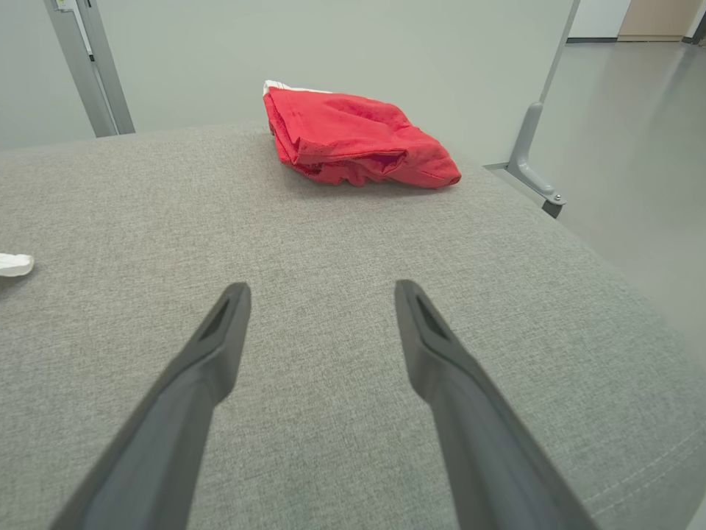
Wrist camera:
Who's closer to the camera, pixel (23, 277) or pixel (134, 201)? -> pixel (23, 277)
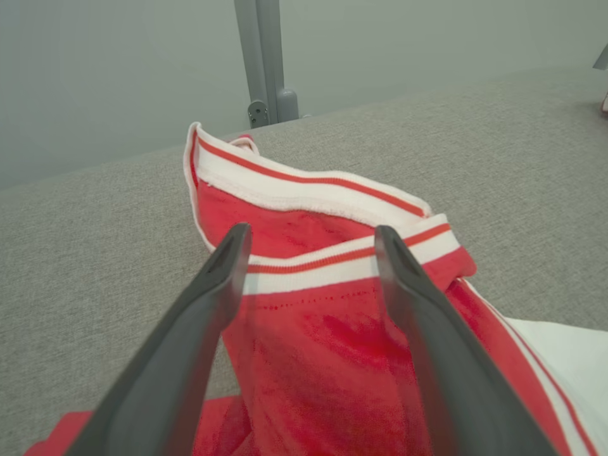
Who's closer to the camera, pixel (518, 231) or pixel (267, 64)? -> pixel (518, 231)
